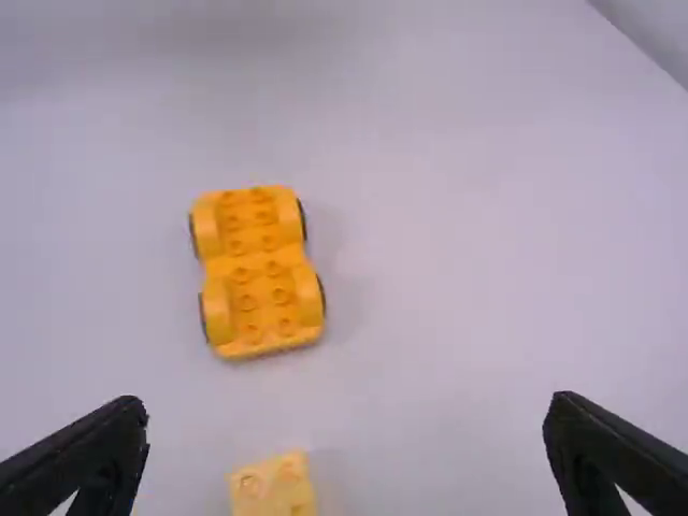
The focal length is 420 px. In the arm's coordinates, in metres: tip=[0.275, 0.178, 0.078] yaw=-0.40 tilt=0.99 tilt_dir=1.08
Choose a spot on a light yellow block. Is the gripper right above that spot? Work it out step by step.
Light yellow block: pixel (274, 487)
Going straight down, the gripper lands at: (314, 464)
Gap right in the image ≈ -0.017 m
Gap up in the image ≈ -0.011 m
Image right, in the arm's axes = (cos(yaw), sin(yaw)) = (cos(-0.40), sin(-0.40)) = (0.921, -0.389)
Image up, in the arm's axes = (-sin(yaw), cos(yaw)) = (0.389, 0.921)
Move = gap right * image right + gap up * image up = -0.017 * (0.921, -0.389) + (-0.011) * (0.389, 0.921) = (-0.020, -0.004) m
New position = tip + move = (0.275, 0.178) + (-0.020, -0.004) = (0.255, 0.174) m
Distance to move = sqrt((-0.020)^2 + (-0.004)^2) = 0.02040 m
Lined up (within 0.02 m)? 0.02040 >= 0.02, so no
